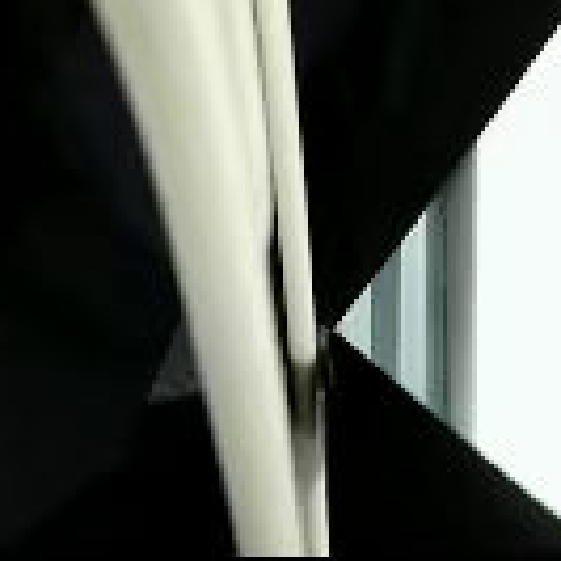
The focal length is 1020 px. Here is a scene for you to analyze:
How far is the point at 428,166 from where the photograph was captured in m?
0.267

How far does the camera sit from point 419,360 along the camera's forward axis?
285 millimetres

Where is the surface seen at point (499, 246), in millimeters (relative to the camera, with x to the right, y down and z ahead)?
(63, -10, 290)

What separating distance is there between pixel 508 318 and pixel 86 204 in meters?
0.125

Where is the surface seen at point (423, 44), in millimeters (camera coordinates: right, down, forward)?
(38, -62, 263)

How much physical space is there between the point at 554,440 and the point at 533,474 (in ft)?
0.039

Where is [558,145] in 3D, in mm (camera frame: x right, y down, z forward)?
(81, -39, 293)

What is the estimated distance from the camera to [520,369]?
297mm

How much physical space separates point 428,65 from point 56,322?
11.6 centimetres

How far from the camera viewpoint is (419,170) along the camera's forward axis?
26.6 cm

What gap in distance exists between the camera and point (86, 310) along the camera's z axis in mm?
251

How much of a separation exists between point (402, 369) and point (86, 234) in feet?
0.313

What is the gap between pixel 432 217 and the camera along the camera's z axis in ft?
0.923

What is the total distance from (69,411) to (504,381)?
0.409 ft

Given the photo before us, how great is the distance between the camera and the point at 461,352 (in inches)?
11.40

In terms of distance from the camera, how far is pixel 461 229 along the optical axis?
28.5 centimetres

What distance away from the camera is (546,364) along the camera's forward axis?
30.0 centimetres

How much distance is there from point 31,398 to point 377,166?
0.343 ft
